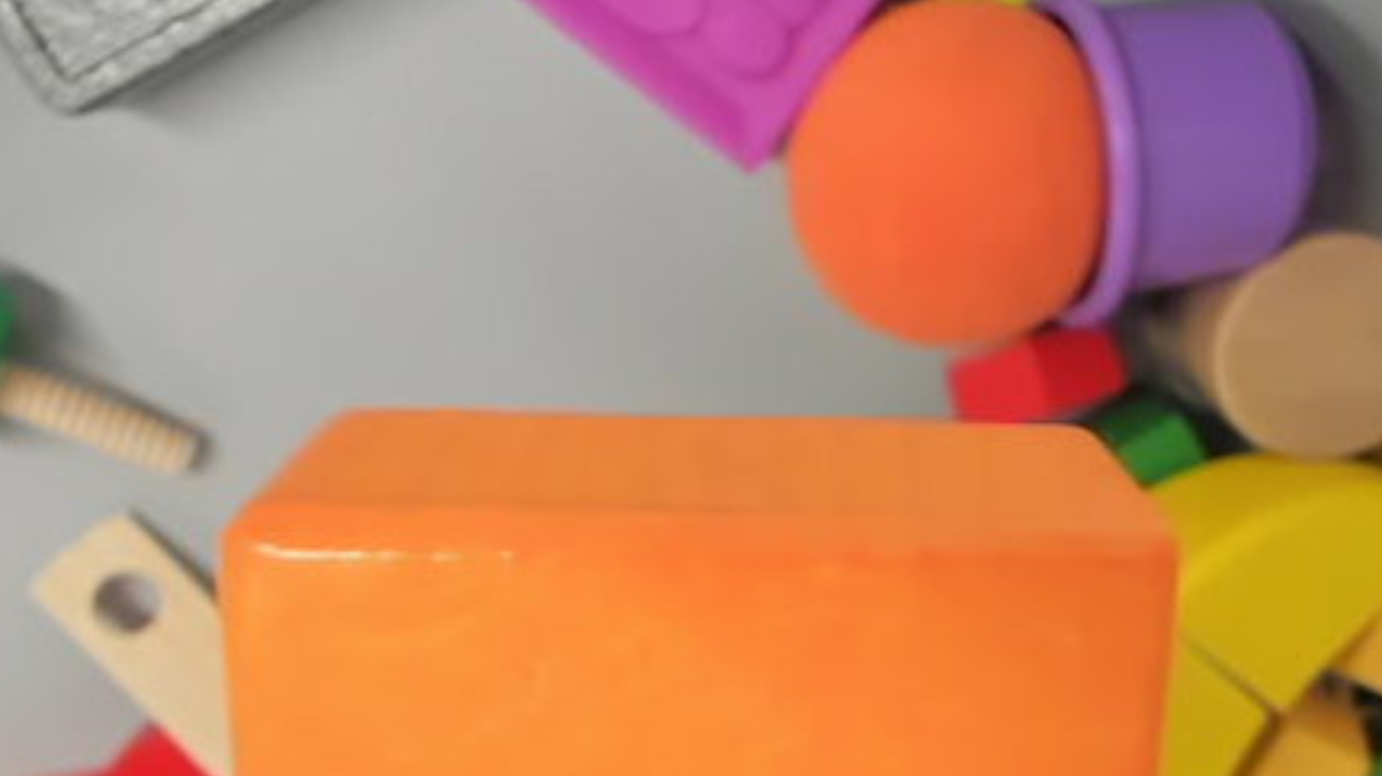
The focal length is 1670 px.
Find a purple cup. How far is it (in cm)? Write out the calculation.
Location: (1204, 91)
Edge pixels: (1172, 2), (1192, 281)
Apparent span = √((1192 − 1172)² + (281 − 2)²) = 280 px
True span ≈ 4.6 cm
Depth = focal length × true span / apparent span = 1670 × 4.6 / 280 = 27.4 cm
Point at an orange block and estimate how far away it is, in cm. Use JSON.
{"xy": [700, 758], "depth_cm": 7.8}
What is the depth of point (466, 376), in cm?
35.0
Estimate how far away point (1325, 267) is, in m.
0.29
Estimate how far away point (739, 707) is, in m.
0.08
